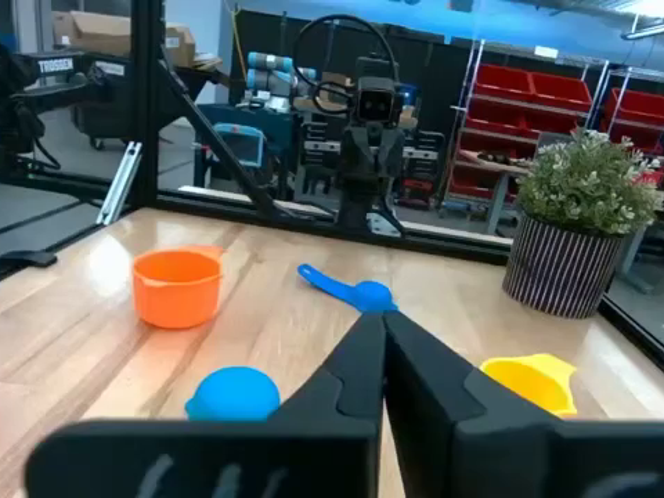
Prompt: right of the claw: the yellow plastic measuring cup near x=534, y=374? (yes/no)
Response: yes

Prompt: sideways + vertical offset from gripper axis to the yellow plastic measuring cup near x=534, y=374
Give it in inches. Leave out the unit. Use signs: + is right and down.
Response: [6.3, 6.9]

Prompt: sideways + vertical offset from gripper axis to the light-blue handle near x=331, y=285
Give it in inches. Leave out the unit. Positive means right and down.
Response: [-0.6, 7.0]

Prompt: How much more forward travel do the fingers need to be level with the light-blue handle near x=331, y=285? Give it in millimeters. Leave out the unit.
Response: 406

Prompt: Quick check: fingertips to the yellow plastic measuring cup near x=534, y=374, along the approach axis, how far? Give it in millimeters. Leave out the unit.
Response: 222

